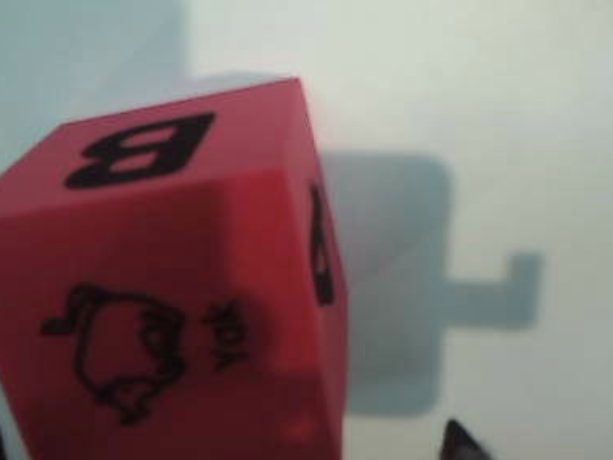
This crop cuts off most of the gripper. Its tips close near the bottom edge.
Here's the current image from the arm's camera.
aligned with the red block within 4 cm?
yes
